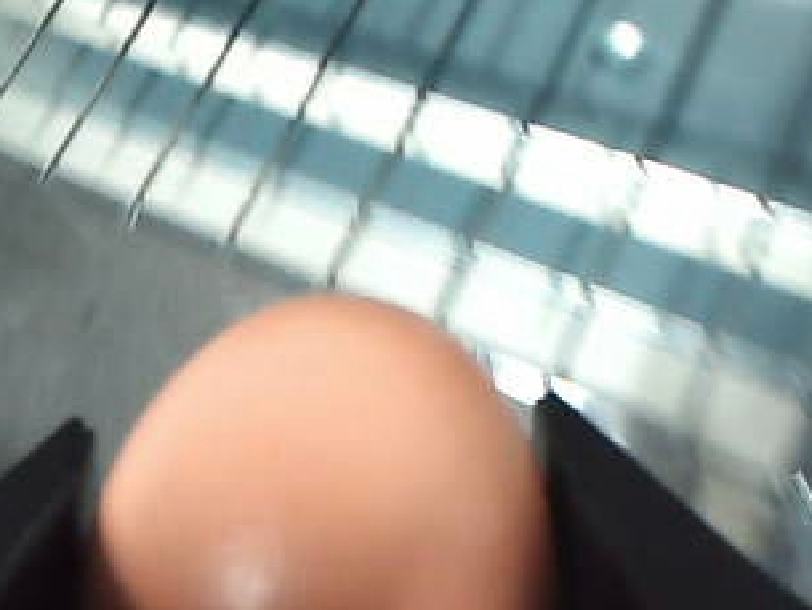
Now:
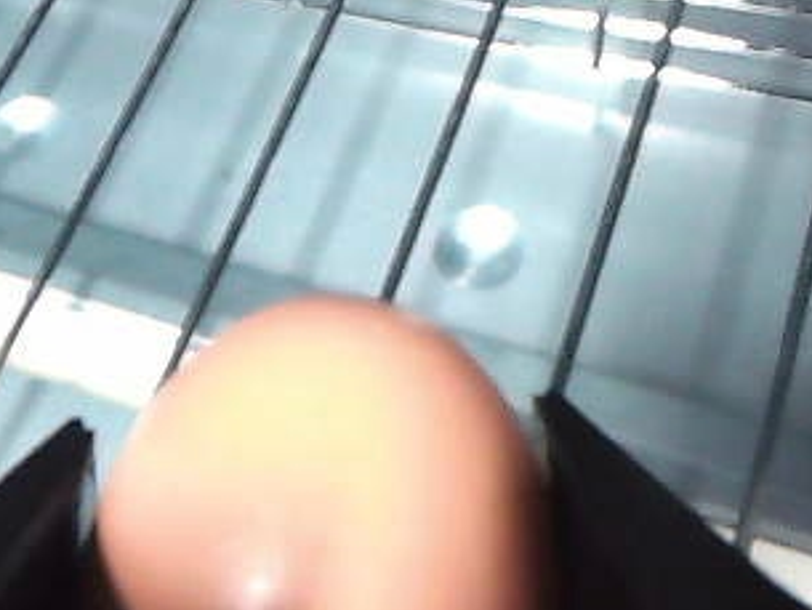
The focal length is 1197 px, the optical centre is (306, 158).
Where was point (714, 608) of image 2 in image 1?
on the gripper
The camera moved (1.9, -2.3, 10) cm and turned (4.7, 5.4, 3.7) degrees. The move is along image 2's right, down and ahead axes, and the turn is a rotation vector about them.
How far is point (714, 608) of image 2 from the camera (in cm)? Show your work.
Same point in image 1: it moves with the camera, so can't triangulate
Depth by eye ≈ 8.2 cm
